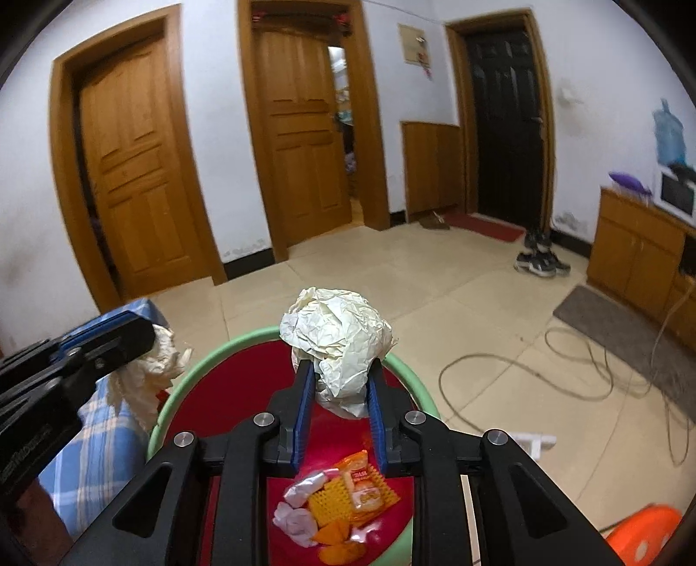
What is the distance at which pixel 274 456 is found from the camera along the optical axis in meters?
0.07

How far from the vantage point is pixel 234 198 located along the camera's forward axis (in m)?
1.49

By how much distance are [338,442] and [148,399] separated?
0.30m

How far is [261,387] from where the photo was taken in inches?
10.83

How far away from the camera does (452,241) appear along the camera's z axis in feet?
5.98

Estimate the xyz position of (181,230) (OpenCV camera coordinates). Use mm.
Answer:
(-1109, -462, 1584)

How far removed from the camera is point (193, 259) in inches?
66.93

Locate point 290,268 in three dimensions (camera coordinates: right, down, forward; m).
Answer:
(-0.337, -0.192, 1.726)

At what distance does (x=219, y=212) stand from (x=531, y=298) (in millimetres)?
1826

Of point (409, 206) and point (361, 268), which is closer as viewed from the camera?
point (361, 268)

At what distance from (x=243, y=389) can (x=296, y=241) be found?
76.16 inches

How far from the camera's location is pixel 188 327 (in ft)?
4.19

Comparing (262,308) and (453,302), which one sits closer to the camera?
(453,302)

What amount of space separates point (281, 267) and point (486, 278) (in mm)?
1273

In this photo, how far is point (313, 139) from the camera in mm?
1869

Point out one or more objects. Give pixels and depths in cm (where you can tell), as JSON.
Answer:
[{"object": "orange stool", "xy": [643, 535]}, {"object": "crumpled pale paper ball", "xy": [335, 327], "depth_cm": 11.2}, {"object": "white power strip", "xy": [535, 440], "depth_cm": 50.3}]

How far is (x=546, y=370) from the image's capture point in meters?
0.74

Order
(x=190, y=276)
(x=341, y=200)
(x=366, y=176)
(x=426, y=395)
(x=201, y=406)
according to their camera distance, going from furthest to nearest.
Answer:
(x=341, y=200), (x=366, y=176), (x=190, y=276), (x=201, y=406), (x=426, y=395)
